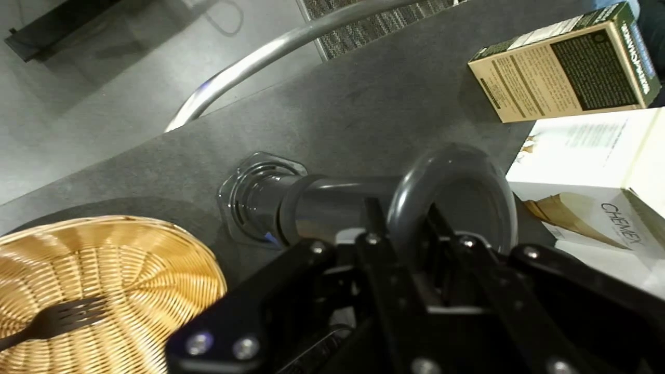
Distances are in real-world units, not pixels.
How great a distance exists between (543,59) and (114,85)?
102.9 cm

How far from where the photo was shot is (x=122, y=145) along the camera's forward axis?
1041 mm

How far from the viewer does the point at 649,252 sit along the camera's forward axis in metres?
0.478

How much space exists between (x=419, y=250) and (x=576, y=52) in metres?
0.355

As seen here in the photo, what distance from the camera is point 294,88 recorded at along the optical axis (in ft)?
1.322

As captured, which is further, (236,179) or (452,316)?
(236,179)

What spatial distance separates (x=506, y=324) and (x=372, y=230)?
0.061m

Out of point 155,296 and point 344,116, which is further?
point 344,116

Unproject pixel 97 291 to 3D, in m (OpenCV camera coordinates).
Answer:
(-0.203, 0.090, 0.329)

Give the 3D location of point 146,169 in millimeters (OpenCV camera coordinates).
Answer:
(-169, -16, 346)

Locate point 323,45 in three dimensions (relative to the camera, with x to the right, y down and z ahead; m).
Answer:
(-0.032, -0.479, 1.294)

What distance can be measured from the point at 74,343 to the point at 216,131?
8.71 inches

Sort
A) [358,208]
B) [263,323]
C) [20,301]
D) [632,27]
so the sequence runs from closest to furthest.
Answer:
[263,323]
[358,208]
[20,301]
[632,27]

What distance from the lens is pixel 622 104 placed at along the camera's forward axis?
39.7 centimetres

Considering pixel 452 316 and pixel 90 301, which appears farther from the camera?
pixel 90 301

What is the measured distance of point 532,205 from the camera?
0.551 metres

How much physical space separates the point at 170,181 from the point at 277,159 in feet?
0.340

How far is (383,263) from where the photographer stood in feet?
0.352

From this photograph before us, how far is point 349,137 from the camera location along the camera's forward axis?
17.09 inches

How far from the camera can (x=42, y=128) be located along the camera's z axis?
37.89 inches

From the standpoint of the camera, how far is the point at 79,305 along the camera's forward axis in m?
0.322

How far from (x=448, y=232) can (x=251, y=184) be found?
0.874ft

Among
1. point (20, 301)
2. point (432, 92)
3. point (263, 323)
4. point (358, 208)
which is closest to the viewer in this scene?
point (263, 323)
